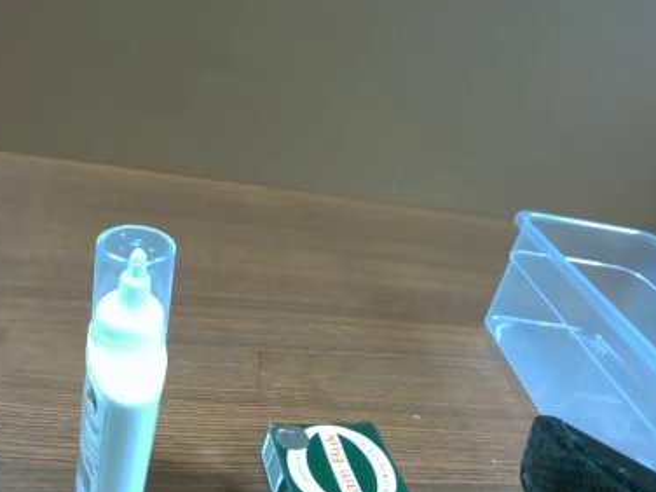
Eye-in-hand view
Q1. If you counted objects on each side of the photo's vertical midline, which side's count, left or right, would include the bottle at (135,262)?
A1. left

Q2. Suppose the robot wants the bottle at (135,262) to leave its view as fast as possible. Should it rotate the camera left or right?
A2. right

